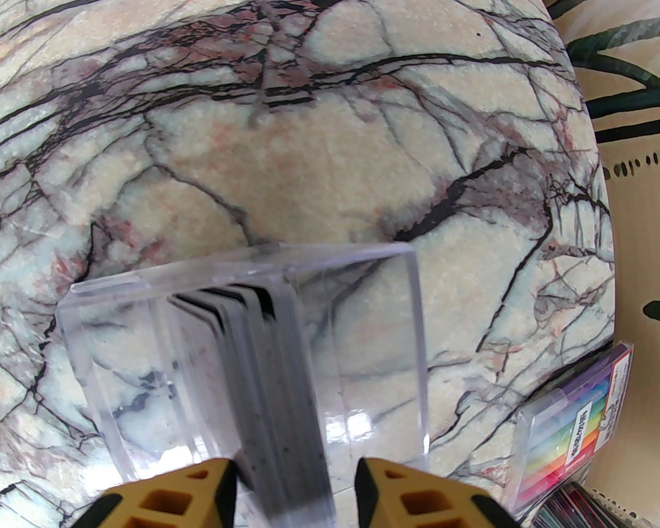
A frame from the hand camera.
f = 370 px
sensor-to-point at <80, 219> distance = 12.1 cm
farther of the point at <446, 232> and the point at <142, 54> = the point at <446, 232>
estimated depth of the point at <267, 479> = 8.0 cm
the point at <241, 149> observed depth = 13.7 cm
